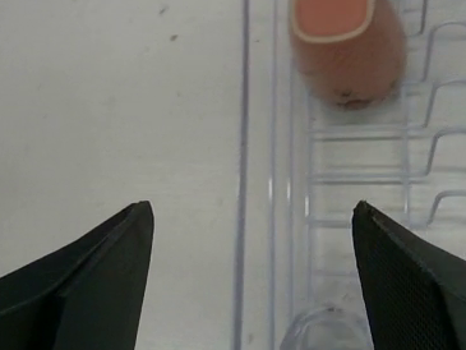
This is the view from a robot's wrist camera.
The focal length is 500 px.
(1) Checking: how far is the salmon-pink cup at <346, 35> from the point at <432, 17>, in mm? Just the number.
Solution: 132
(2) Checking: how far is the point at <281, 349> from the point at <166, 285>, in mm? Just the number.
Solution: 144
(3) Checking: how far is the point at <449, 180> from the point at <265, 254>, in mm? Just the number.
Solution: 132
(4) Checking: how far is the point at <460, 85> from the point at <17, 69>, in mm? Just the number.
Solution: 361
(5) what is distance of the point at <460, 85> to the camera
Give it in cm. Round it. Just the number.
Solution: 32
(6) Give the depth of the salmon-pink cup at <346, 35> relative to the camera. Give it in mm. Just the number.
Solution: 235
